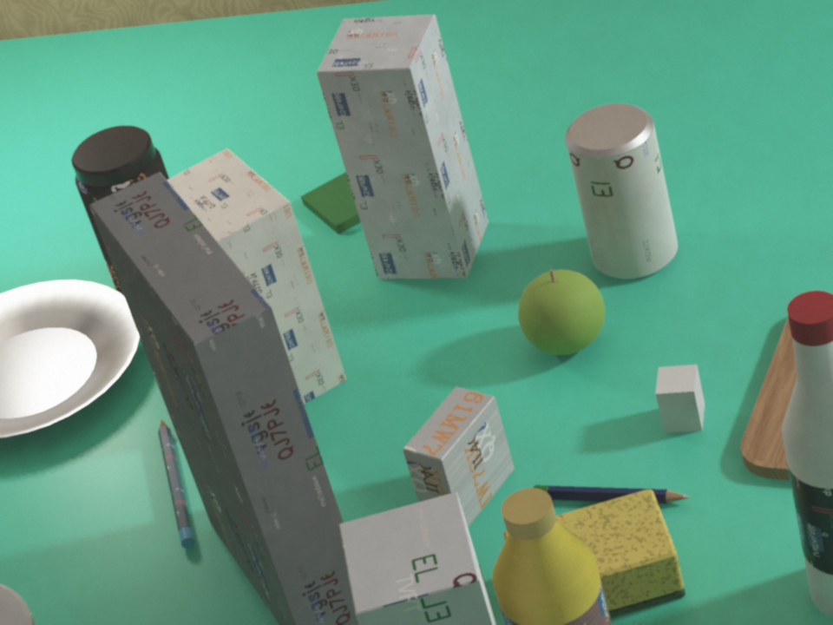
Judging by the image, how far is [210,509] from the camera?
1678 millimetres

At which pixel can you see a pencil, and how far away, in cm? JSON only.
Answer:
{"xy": [605, 493], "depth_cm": 163.8}

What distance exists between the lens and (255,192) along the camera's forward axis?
67.95 inches

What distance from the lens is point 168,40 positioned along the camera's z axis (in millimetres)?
2263

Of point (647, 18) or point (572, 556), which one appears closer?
point (572, 556)

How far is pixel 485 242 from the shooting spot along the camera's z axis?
1.905 m

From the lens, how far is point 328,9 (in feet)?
7.355

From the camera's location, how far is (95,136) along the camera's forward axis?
189.5 centimetres

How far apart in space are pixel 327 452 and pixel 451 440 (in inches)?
6.13

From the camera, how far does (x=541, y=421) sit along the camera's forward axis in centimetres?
172.3

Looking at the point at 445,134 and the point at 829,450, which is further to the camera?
the point at 445,134

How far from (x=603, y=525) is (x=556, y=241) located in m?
0.372

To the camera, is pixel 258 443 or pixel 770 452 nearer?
pixel 258 443

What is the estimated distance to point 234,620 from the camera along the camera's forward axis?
5.366ft

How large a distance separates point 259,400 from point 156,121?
0.760 metres

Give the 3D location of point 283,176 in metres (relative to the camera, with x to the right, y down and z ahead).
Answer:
(-0.113, -0.115, 2.042)

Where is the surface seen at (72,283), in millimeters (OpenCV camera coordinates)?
(-278, -23, 1954)

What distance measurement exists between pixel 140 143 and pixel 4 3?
0.497 metres
